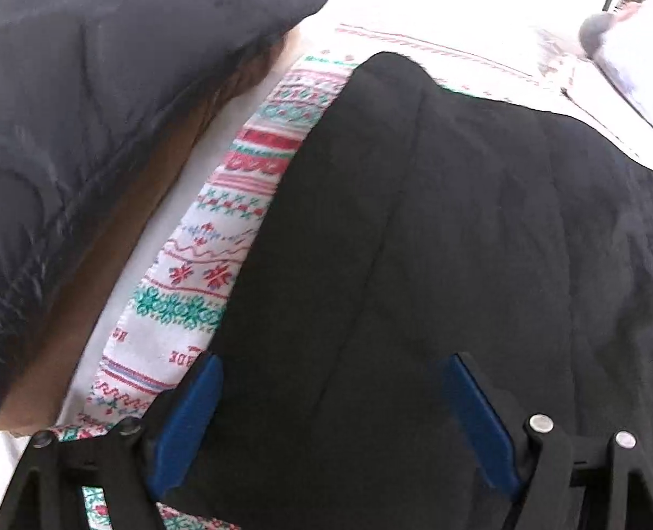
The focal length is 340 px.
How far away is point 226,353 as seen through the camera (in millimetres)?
149

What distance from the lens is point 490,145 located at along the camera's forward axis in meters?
0.230

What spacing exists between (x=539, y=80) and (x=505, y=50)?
12.4 centimetres

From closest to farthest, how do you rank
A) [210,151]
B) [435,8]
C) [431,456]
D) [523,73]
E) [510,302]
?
[431,456], [510,302], [210,151], [523,73], [435,8]

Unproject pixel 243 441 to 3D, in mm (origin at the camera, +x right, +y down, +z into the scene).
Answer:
(-36, 76, 127)

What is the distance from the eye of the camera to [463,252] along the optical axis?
17.6cm

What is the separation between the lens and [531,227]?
18.9 centimetres

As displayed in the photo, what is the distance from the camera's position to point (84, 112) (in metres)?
0.090

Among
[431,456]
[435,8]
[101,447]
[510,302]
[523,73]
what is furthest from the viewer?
[435,8]

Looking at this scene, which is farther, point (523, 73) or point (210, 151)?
point (523, 73)

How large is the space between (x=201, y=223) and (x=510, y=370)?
207mm

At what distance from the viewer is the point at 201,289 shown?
0.625 feet

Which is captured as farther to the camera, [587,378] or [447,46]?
[447,46]

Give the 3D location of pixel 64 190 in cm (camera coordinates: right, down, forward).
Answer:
(-9.4, -2.7, 9.0)

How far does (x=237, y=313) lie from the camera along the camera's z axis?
0.160 meters

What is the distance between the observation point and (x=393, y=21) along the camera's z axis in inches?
18.50

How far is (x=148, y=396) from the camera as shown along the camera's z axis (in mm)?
151

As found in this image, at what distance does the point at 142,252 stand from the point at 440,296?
0.610 ft

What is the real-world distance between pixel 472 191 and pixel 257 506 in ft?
0.703

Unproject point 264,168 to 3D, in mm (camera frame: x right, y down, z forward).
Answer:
(-47, -74, 244)

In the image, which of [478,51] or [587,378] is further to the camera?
[478,51]

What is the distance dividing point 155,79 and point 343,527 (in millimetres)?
205

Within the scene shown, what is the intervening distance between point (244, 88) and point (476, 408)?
31.6cm
